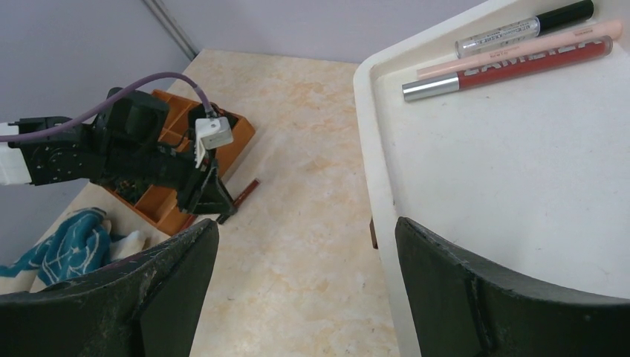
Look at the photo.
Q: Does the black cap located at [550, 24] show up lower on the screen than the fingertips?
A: no
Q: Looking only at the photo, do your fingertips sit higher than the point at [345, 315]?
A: yes
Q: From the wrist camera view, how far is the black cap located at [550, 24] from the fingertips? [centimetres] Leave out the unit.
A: 23.7
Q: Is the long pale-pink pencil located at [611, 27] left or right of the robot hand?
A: right
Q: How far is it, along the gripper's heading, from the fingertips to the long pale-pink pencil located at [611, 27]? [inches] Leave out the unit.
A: 5.2
